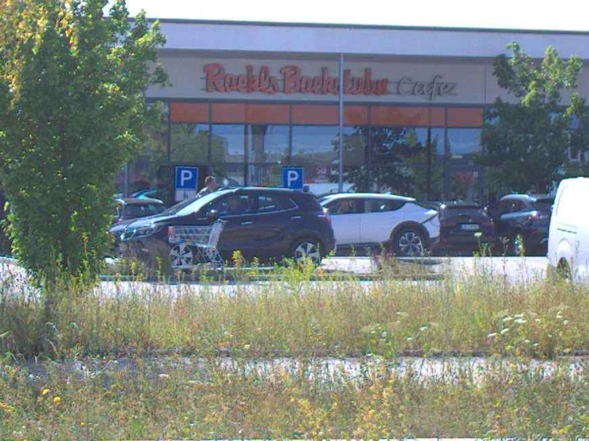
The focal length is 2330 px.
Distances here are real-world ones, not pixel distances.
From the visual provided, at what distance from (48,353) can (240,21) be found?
5016 centimetres

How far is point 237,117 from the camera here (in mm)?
70217

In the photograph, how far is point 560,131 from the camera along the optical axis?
6543 centimetres

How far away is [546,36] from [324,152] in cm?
839

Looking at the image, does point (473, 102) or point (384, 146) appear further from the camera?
point (384, 146)

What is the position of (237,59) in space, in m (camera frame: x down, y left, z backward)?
(-4.82, 1.71, -69.98)

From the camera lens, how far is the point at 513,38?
6801cm

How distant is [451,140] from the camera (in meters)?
76.9

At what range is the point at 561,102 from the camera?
66.2 metres

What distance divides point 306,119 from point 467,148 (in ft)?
17.4

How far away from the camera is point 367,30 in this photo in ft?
218

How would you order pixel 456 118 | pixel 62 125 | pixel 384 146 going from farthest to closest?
pixel 384 146
pixel 456 118
pixel 62 125

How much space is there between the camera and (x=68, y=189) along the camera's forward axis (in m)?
27.0

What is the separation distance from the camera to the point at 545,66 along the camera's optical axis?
66.8 m

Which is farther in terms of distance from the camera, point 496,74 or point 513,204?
point 496,74

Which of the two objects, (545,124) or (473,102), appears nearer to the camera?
(545,124)

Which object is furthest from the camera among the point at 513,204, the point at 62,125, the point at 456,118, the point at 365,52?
the point at 456,118

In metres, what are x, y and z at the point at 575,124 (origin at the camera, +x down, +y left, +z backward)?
(-2.68, -7.88, -65.83)

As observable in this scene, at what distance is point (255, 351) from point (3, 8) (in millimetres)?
6726

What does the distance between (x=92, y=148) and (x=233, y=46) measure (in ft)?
128

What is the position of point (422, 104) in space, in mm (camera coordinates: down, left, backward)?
(-3564, -3935, -72033)

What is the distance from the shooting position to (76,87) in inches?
1030

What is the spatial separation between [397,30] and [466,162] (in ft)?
23.4
